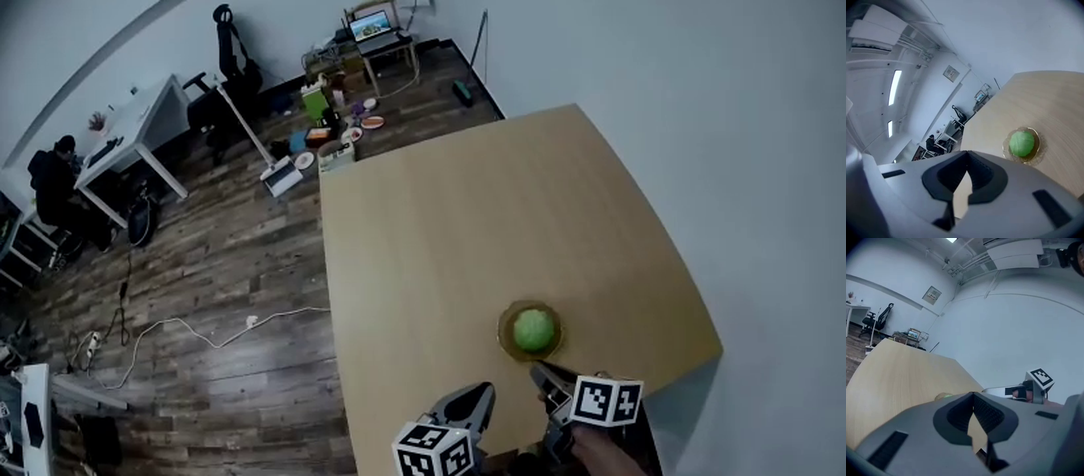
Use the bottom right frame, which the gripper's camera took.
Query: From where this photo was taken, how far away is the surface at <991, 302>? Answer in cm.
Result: Around 98.2 cm
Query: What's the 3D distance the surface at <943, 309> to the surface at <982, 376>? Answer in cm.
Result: Around 279.8 cm
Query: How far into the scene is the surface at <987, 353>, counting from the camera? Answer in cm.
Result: Around 83.5 cm
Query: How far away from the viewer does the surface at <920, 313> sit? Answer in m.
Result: Around 2.040 m
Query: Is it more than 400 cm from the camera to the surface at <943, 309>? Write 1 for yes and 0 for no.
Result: 0
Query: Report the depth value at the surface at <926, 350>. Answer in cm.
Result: Around 244.9 cm
